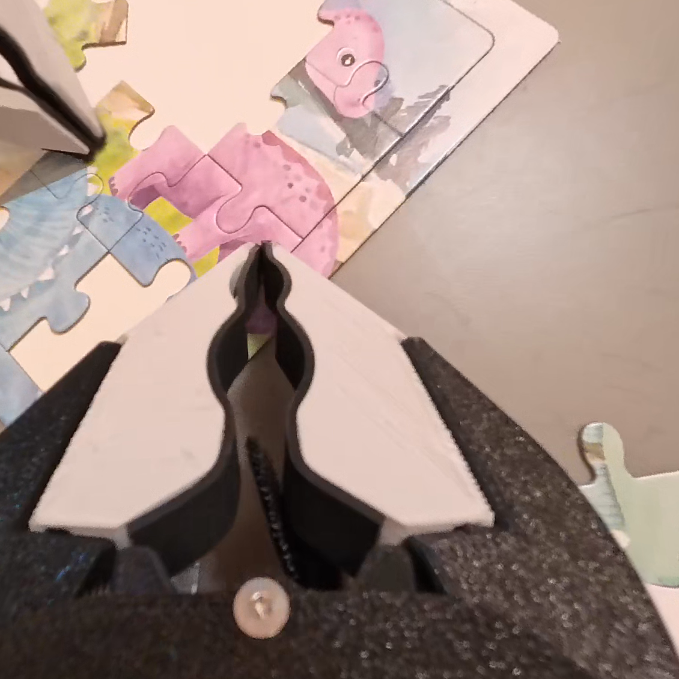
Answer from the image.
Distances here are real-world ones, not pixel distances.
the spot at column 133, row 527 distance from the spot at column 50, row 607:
1.3 centimetres
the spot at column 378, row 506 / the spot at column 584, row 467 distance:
9.9 centimetres
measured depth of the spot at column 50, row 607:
5.0 centimetres
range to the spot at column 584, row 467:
14.8 centimetres
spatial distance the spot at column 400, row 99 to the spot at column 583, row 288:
8.2 centimetres
